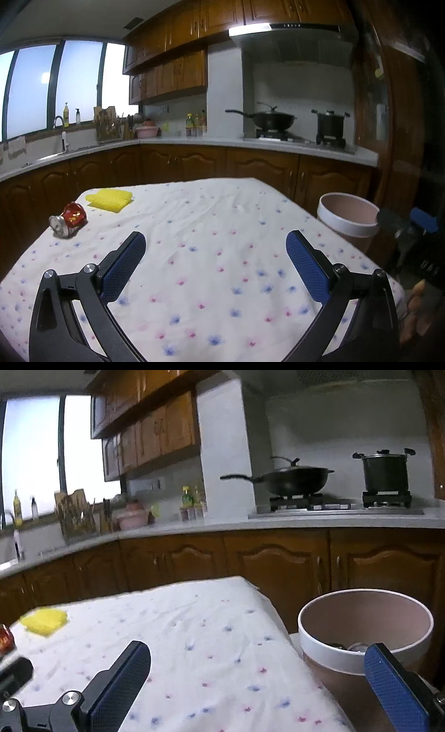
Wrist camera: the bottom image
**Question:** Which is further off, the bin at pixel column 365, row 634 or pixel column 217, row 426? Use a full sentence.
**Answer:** Of the bin at pixel column 365, row 634 and pixel column 217, row 426, the one sitting further away is pixel column 217, row 426.

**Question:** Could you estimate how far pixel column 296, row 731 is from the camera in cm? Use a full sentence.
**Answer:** The distance from the camera to pixel column 296, row 731 is 17.8 cm.

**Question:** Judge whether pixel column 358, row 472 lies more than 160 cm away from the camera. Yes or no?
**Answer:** No.

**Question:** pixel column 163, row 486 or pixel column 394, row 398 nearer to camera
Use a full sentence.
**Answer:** For pixel column 163, row 486 versus pixel column 394, row 398, closer to the camera is pixel column 394, row 398.

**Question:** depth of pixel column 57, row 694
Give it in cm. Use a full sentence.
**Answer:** The range from the camera to pixel column 57, row 694 is 25.9 cm.

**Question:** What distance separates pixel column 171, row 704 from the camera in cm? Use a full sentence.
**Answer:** The distance between the lens and pixel column 171, row 704 is 24.2 cm.

